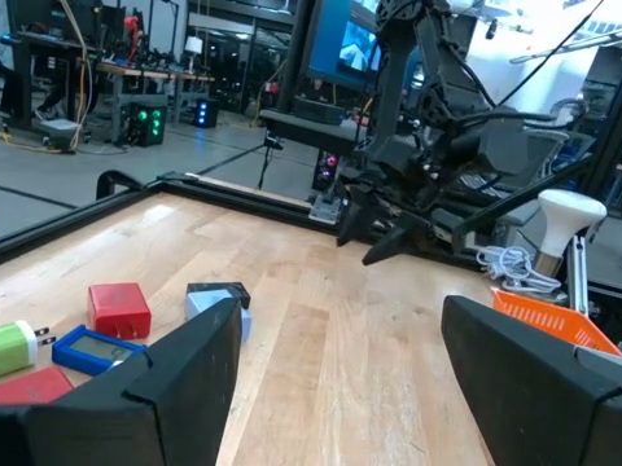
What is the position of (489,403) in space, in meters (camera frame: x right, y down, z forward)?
(0.036, 0.035, 0.085)

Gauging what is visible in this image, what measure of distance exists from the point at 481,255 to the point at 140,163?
362.7cm

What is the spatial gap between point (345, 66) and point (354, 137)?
0.854 ft

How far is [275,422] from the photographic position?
12.47 inches

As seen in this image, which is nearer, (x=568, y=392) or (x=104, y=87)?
(x=568, y=392)

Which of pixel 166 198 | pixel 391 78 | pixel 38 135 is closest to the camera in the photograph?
pixel 391 78

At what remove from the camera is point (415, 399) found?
38.1 cm

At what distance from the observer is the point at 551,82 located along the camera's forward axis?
3958 mm

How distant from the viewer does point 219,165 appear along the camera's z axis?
3875 mm

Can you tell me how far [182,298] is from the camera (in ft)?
1.48

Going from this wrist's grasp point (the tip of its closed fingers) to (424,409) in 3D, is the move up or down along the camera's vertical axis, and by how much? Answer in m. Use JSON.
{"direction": "down", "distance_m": 0.136}

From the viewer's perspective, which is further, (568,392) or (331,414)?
(331,414)

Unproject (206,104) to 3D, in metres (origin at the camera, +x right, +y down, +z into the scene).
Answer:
(-1.209, -1.488, 4.828)

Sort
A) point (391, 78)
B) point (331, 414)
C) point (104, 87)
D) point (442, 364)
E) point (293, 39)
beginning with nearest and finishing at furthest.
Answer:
1. point (331, 414)
2. point (442, 364)
3. point (391, 78)
4. point (293, 39)
5. point (104, 87)

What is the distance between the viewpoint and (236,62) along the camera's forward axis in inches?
188.64

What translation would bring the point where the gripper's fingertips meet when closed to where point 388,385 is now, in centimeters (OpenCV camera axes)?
(6.4, 12.2, 28.1)

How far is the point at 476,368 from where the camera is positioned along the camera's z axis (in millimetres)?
90

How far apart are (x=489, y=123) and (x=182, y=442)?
0.46m

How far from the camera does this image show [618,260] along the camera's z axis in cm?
379.6

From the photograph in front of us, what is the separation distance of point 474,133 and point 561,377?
442 mm

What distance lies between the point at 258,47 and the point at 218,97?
73.3 cm

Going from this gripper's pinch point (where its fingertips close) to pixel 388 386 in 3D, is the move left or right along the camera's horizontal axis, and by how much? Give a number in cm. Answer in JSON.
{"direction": "right", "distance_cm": 6.4}

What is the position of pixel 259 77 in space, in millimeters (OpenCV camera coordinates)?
(-597, -1806, 4856)

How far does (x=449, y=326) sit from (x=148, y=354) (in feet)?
0.23

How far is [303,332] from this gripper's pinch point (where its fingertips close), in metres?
0.34

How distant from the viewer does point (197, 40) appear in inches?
181.76

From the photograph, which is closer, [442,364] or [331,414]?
[331,414]
